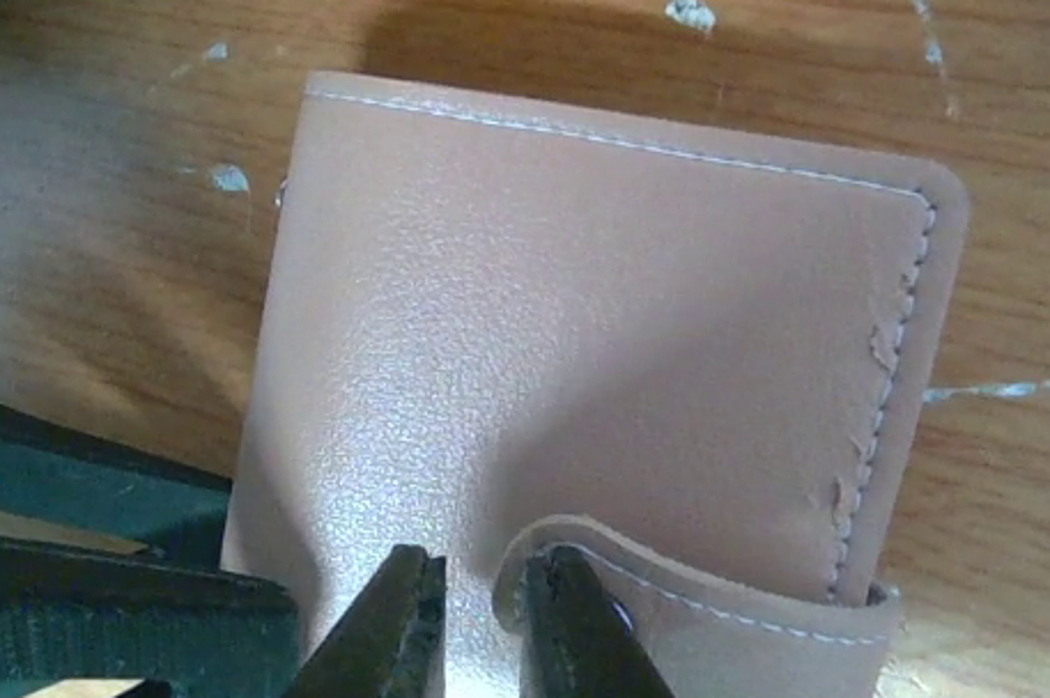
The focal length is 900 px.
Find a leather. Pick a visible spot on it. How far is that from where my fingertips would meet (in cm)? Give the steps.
Where the fingertips would meet: pixel (495, 584), depth ~ 9.6 cm
Leather: pixel (637, 340), depth ~ 9.5 cm
Ahead = object depth - fingertip depth = 9.5 - 9.6 = -0.1 cm
Right of the fingertips ~ 1.5 cm
Down from the fingertips ~ -2.6 cm
Distance = sqrt(ahead**2 + right**2 + down**2) = sqrt((-0.1)**2 + 1.5**2 + (-2.6)**2) = 3.0 cm
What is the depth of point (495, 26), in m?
0.117
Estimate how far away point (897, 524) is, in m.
0.106
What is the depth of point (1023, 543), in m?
0.102
